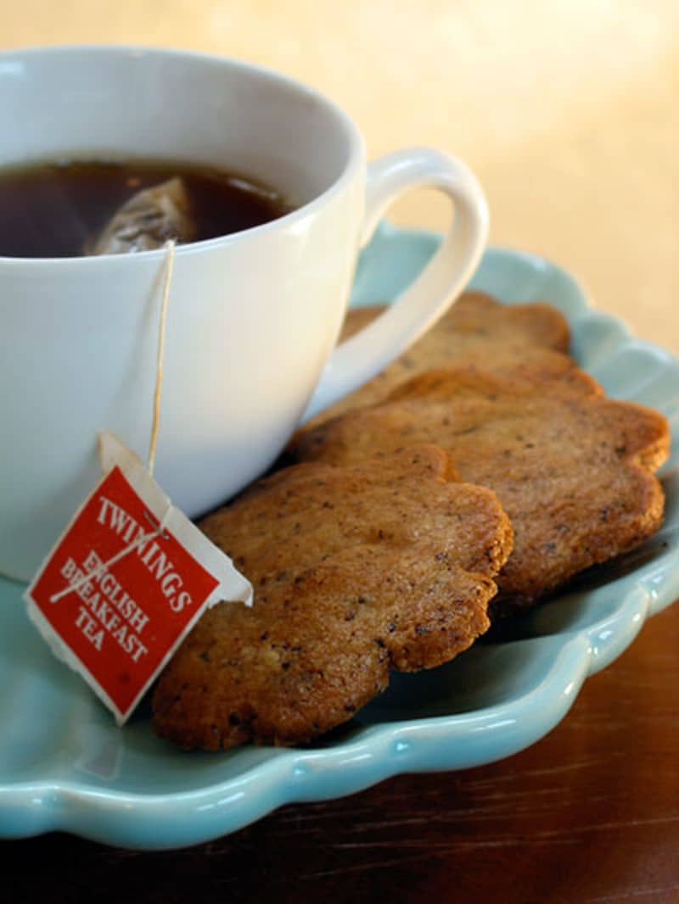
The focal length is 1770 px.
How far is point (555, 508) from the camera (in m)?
0.291
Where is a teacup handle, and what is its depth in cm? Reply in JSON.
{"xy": [426, 283], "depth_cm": 33.5}
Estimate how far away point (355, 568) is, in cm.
27.3
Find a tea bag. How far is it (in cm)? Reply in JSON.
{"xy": [148, 221], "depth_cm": 31.3}
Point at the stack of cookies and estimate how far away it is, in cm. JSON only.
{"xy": [415, 524], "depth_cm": 27.8}
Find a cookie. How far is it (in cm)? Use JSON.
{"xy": [525, 463], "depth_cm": 30.1}
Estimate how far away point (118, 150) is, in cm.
34.7
